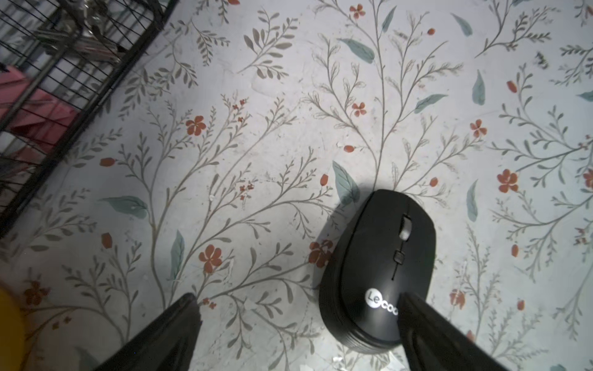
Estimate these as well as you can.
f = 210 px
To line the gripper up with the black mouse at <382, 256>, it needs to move 2.0 inches right.
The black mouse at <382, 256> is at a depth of 4.8 inches.
